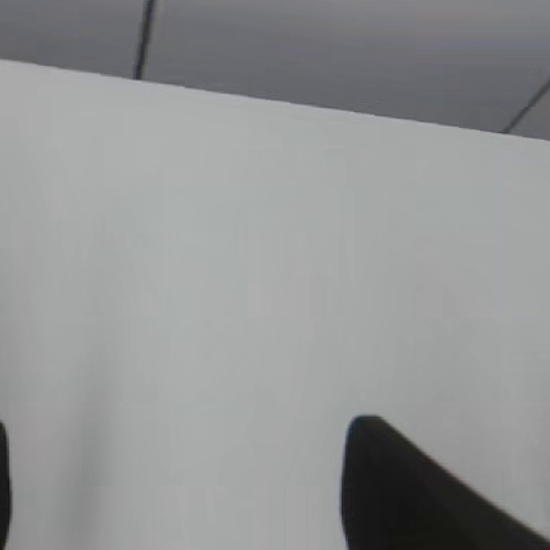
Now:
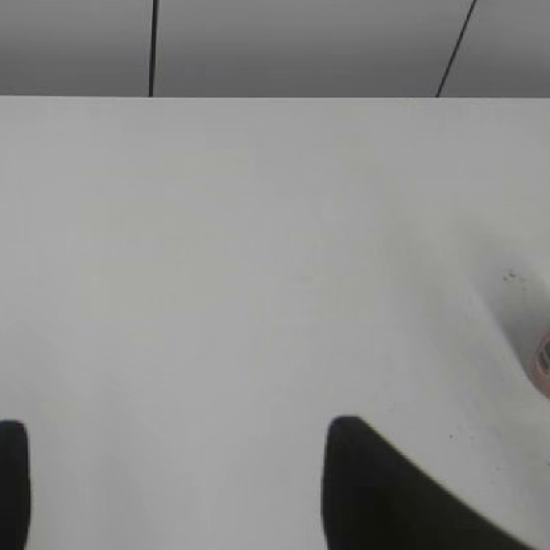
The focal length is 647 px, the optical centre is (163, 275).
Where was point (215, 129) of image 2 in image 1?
[227, 159]
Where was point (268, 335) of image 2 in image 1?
out of view
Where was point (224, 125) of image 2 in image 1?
[241, 153]
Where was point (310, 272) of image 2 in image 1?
[317, 457]
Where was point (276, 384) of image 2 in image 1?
out of view
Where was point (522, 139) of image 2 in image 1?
out of view
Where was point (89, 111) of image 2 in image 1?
[53, 98]
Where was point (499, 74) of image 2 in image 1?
out of view
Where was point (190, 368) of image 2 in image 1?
out of view
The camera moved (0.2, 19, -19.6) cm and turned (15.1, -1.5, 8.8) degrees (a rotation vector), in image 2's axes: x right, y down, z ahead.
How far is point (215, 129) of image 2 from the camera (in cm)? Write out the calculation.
Match in image 1: (227, 159)
Lens distortion: small
Corrected for the turn = (227, 159) rotated by (-15.1, 1.5, -8.8) degrees = (238, 321)
Shift in y = 321 - 129 = 192 px
Pixels from centre = 321 - 275 = 46 px
Depth = (focal length × move down - pixels from centre × move ahead) / shift = (647 × 19 - 46 × (-19.6)) / 192 = (12293 - (-901.6)) / 192 = 13194.6 / 192 = 68.7 cm
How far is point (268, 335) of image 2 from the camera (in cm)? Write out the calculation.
Match in image 1: out of view, so can't triangulate
Depth ≈ 48.8 cm
